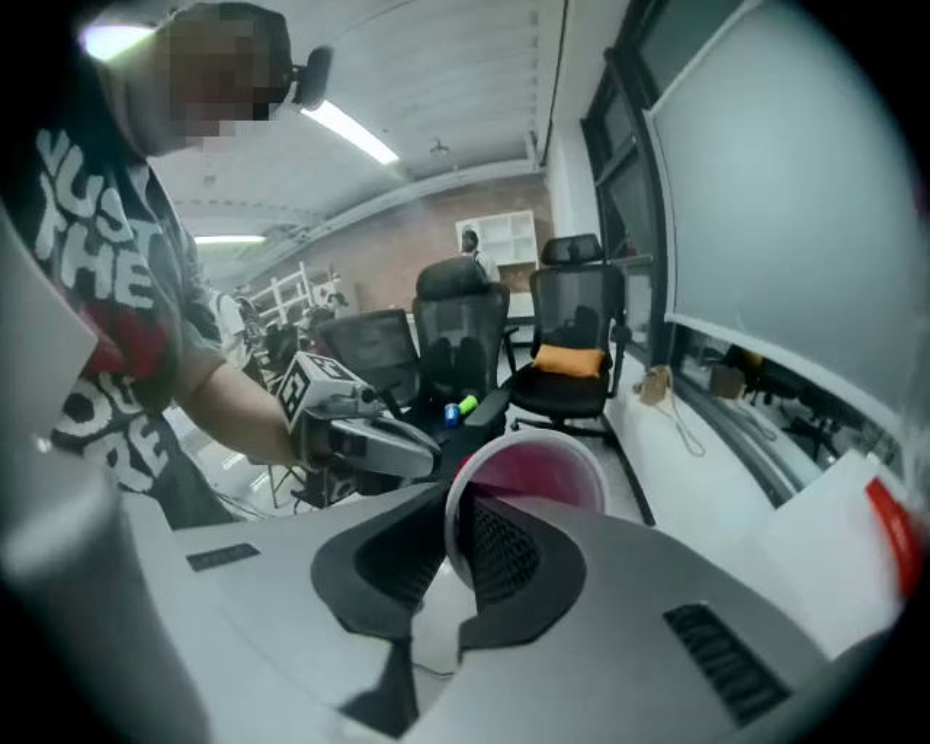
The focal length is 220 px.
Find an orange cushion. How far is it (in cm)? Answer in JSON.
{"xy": [576, 362], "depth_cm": 106.5}
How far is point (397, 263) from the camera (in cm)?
308.4
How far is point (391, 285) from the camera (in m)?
3.243
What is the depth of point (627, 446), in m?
0.984
